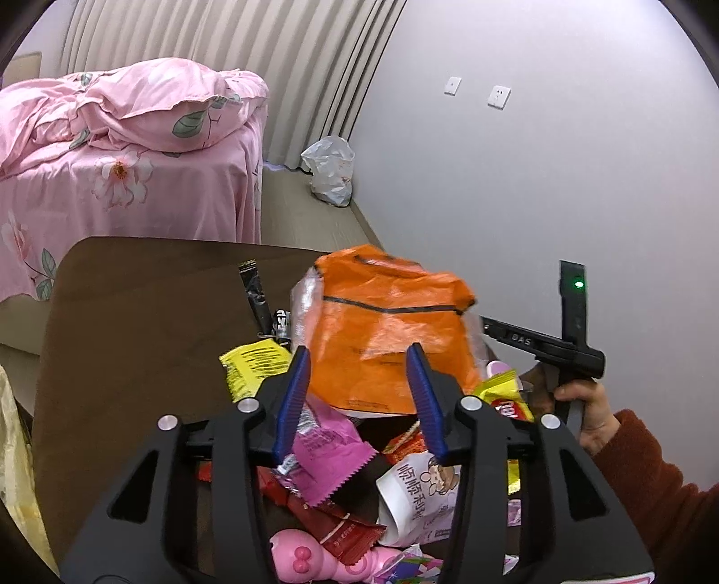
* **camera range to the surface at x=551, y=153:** 58.3cm
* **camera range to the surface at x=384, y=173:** 147.6cm
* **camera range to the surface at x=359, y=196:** 173.2cm
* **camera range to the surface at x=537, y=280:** 65.9cm
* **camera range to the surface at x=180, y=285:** 23.4cm
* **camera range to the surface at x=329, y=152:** 165.6cm
